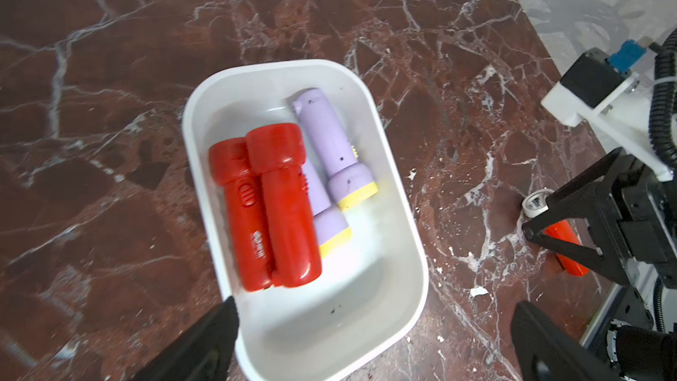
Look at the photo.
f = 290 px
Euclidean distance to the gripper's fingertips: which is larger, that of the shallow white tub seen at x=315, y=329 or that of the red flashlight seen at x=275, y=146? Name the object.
the shallow white tub
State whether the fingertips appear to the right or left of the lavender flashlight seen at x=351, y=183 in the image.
right
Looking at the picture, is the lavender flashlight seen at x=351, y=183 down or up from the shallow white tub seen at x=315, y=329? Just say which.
up
